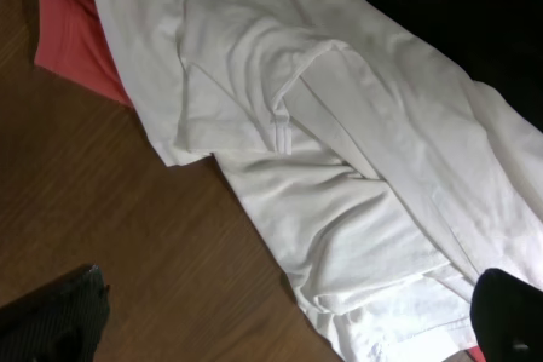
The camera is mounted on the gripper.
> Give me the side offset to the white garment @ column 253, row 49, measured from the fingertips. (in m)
0.026 left
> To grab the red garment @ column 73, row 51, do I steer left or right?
left
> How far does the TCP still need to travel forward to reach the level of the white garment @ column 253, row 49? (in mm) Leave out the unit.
205
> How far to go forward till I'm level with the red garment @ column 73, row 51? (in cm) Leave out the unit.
21.7
